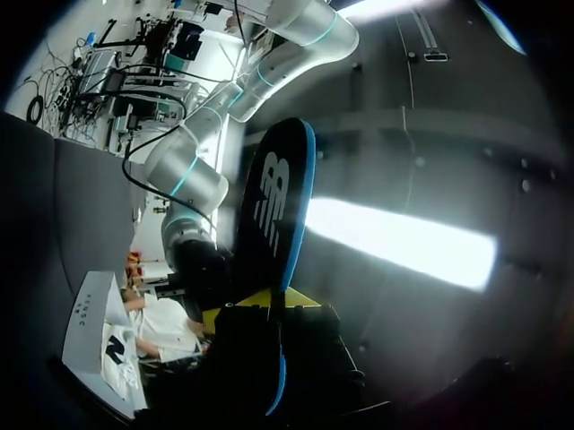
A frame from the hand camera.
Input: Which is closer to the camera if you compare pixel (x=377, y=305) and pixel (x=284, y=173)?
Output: pixel (x=284, y=173)
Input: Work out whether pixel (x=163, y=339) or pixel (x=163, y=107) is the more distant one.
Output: pixel (x=163, y=107)
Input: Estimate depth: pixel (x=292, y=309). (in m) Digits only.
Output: 0.09
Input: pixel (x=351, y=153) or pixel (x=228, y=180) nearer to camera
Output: pixel (x=351, y=153)
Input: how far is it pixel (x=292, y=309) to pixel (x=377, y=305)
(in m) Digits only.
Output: 2.57
